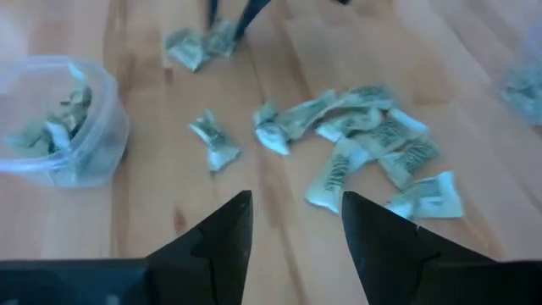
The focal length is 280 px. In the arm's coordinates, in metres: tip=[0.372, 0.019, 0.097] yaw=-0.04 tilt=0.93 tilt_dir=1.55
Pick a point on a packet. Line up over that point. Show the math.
Packet: pixel (223, 151)
Going straight down, the gripper lands at: (292, 256)
Error right in the picture ≈ -0.051 m
Error up in the picture ≈ 0.076 m
Picture right, in the arm's axes = (cos(yaw), sin(yaw)) = (cos(-0.04), sin(-0.04)) = (0.999, -0.040)
Picture up, in the arm's axes = (-sin(yaw), cos(yaw)) = (0.040, 0.999)
Move = error right * picture right + error up * picture up = -0.051 * (0.999, -0.040) + 0.076 * (0.040, 0.999) = (-0.048, 0.078) m
Goal = tip + move = (0.372, 0.019) + (-0.048, 0.078) = (0.324, 0.097) m
Length of the move = sqrt((-0.048)^2 + 0.078^2) = 0.092 m
Lined up before the move (within 0.02 m)? 0.092 >= 0.02, so no
